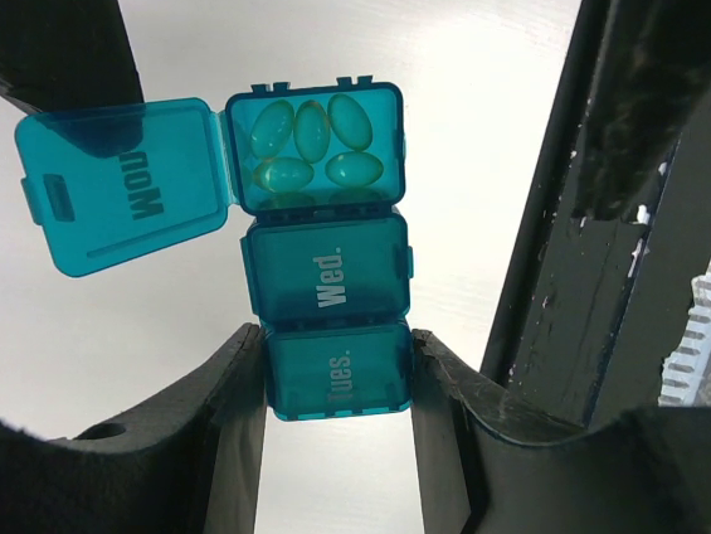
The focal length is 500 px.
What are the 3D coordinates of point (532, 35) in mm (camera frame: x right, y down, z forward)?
(101, -131, 282)

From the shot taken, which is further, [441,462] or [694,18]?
[441,462]

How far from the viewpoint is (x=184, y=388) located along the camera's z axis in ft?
0.305

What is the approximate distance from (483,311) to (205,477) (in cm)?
25.2

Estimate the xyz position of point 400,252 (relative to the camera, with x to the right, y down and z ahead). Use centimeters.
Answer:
(1.1, -0.3, 11.9)

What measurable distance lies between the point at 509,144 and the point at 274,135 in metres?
0.214

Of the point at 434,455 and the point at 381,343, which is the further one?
the point at 381,343

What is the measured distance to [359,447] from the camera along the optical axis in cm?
31.2

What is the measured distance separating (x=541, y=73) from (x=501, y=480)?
278 mm

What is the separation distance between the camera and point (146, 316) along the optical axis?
28.9 cm

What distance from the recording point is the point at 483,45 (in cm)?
28.0

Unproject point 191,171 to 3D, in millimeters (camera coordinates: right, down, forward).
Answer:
(-35, -20, 104)

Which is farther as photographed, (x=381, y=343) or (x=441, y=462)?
(x=381, y=343)

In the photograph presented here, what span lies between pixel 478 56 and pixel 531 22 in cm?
3.5

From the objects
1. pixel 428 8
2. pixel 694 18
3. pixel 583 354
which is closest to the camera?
pixel 694 18

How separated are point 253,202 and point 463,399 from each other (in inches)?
2.53

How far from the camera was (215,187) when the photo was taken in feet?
0.357

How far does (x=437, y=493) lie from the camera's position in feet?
0.329

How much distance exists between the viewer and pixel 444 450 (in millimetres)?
93

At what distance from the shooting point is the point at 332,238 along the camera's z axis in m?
0.117

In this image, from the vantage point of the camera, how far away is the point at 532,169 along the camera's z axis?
29.4 centimetres

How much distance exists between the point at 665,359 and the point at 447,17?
0.250 metres

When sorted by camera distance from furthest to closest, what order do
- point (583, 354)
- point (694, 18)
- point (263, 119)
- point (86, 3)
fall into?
point (583, 354)
point (263, 119)
point (86, 3)
point (694, 18)
